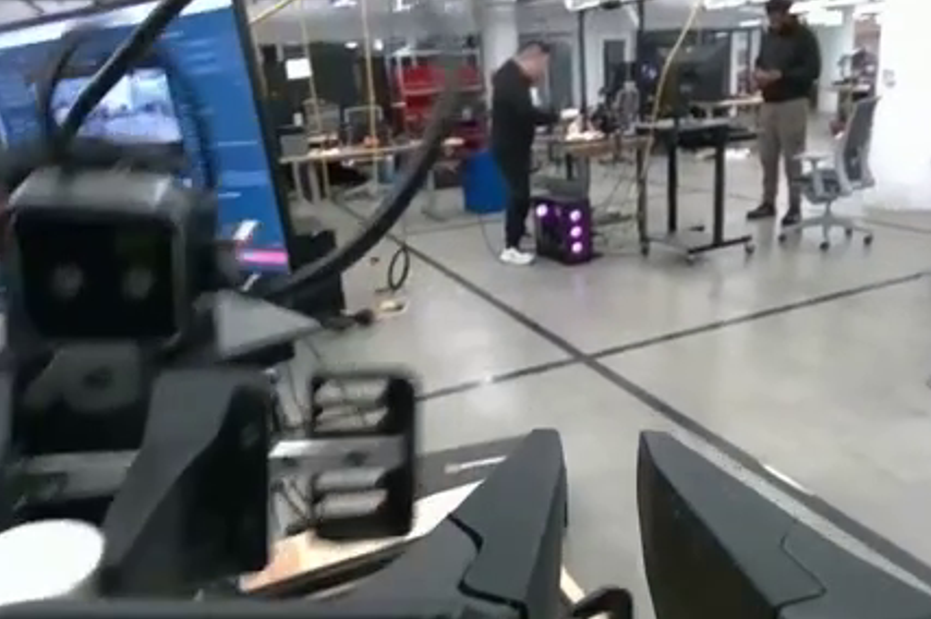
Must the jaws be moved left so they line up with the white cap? Yes.
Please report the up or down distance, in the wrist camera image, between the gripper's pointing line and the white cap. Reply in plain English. In the gripper's frame, the white cap sits relative to its pointing line, up or down, at 3.0 centimetres down.
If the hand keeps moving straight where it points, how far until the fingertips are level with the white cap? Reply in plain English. Depth-wise, along the approach, the white cap lies in front of the fingers by 1.1 centimetres.
